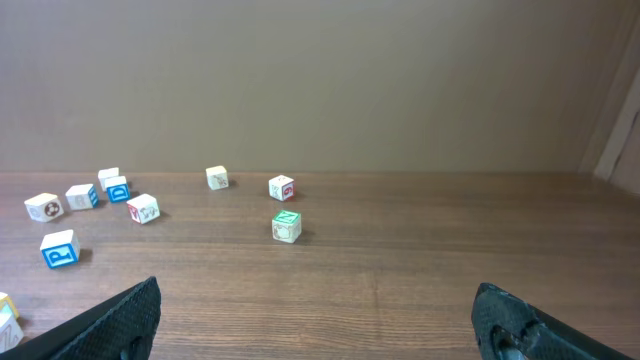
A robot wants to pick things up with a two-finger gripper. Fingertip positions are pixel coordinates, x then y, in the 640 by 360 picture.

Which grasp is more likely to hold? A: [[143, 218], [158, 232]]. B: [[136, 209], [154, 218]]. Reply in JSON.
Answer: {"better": "B", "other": "finger_hits_object"}

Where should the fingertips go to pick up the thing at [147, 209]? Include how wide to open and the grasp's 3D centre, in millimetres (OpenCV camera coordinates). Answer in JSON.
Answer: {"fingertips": [[112, 221], [175, 209]], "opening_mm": 83, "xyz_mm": [-253, 53, 474]}

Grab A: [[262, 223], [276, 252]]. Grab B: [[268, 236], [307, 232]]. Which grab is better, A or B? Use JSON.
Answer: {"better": "B", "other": "slips"}

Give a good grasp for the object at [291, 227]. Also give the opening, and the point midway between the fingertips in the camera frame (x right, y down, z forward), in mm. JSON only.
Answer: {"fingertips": [[270, 227], [305, 236]], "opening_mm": 52, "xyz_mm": [-39, 71, 435]}

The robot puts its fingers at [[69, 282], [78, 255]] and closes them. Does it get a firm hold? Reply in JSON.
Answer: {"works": false, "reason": "finger_hits_object"}

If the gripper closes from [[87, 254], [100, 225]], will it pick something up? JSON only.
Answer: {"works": false, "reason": "slips"}

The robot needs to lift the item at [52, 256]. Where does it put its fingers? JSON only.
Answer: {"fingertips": [[37, 259], [89, 247]]}

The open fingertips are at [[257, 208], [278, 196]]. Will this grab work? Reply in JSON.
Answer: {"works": false, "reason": "finger_hits_object"}

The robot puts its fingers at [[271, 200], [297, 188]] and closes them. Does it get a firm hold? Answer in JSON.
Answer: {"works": true}

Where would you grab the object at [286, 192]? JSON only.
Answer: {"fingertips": [[263, 193], [299, 193]]}

